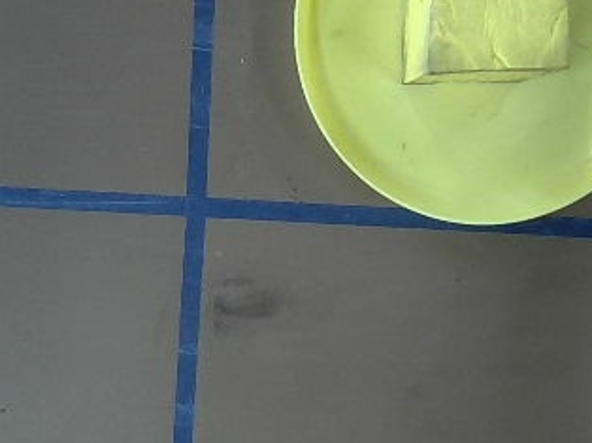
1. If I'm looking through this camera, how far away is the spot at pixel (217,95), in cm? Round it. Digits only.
43
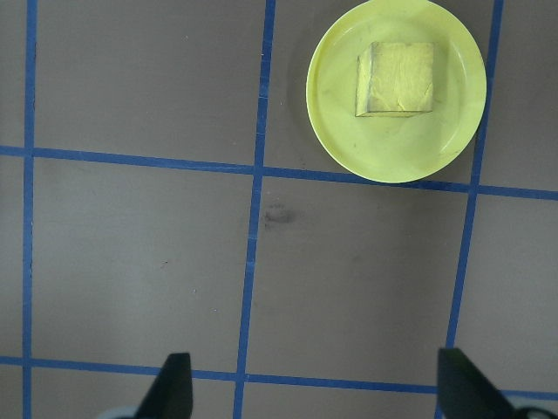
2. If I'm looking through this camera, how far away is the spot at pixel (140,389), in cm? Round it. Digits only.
46
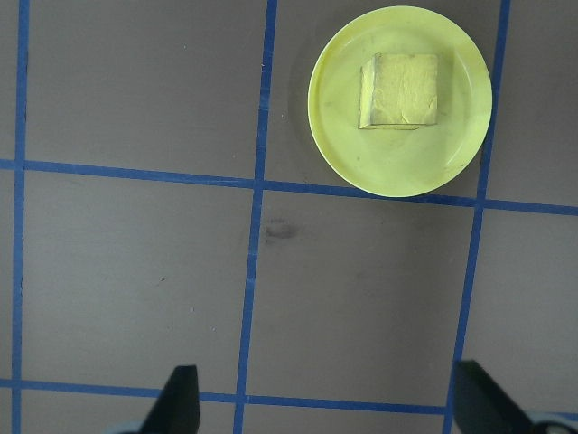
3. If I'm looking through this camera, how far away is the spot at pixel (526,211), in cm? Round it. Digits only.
45
